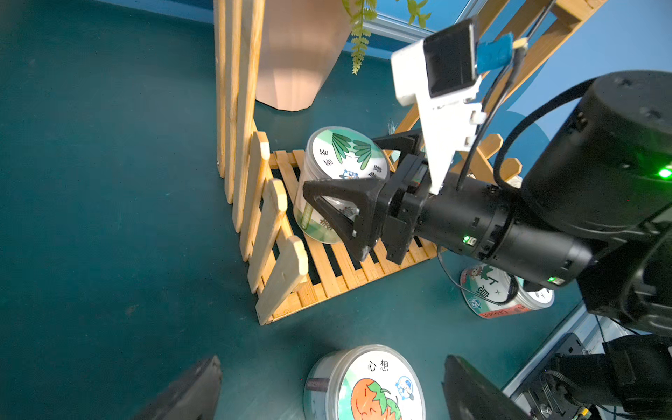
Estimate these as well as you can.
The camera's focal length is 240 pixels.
- range the spot at pixel (x=361, y=146) to the spot at pixel (x=243, y=48) (mm): 121
- distant one of the spot at pixel (x=243, y=48), the spot at pixel (x=77, y=250): spot at pixel (x=77, y=250)
- depth to the spot at pixel (x=455, y=404) (mm): 79
- the spot at pixel (x=361, y=146) depth (from camera) (mm): 226
